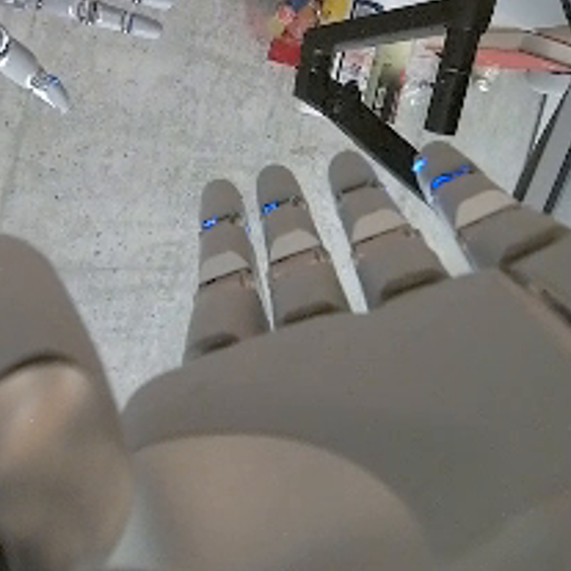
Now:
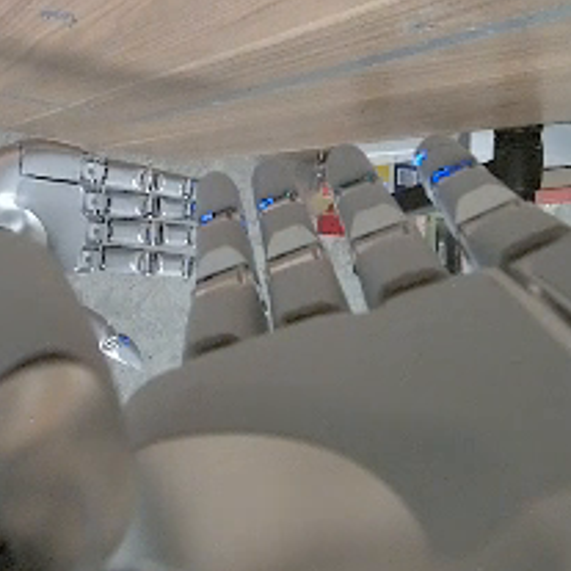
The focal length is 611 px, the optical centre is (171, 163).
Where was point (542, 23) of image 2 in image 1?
out of view
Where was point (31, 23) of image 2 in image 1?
out of view
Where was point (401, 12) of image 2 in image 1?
out of view
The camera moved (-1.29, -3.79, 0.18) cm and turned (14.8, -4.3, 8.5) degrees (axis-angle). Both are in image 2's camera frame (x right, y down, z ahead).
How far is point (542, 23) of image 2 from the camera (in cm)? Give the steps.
In image 1: out of view, so can't triangulate
Estimated depth ≈ 35.6 cm
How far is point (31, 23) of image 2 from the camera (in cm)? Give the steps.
In image 1: out of view, so can't triangulate
Estimated depth ≈ 42.4 cm
